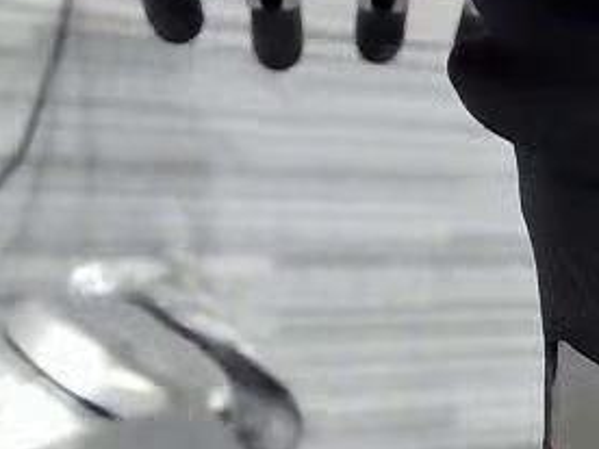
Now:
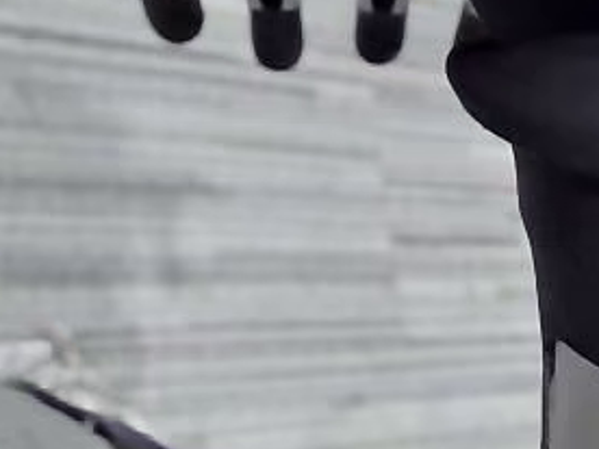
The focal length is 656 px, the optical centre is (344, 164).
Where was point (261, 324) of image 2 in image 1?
[495, 309]
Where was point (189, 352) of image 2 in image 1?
[436, 334]
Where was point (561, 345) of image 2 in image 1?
on the gripper
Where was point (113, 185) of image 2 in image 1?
[357, 176]
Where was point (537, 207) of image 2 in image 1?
on the gripper
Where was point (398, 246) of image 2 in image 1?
out of view
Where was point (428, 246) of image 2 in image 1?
out of view
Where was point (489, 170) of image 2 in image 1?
out of view
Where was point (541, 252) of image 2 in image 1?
on the gripper
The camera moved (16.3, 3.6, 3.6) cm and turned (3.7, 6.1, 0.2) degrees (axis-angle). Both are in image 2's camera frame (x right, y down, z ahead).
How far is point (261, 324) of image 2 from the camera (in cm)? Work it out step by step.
Match in image 1: (495, 309)
Lens distortion: small
Corrected for the turn = (495, 309) rotated by (-3.7, -6.1, -0.2) degrees = (425, 351)
Disparity in x = 425 − 261 = 164 px
Pixels from centre = 425 − 344 = 81 px
Depth = (focal length × move right − pixels from centre × move ahead) / disparity = (656 × 16.3 − 81 × 3.6) / 164 = (10692.8 − 291.6) / 164 = 10401.2 / 164 = 63.4 cm
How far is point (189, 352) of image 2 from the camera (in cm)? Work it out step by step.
Match in image 1: (436, 334)
Lens distortion: small
Corrected for the turn = (436, 334) rotated by (-3.7, -6.1, -0.2) degrees = (367, 378)
Disparity in x = 367 − 189 = 178 px
Pixels from centre = 367 − 344 = 23 px
Depth = (focal length × move right − pixels from centre × move ahead) / disparity = (656 × 16.3 − 23 × 3.6) / 178 = (10692.8 − 82.8) / 178 = 10610 / 178 = 59.6 cm
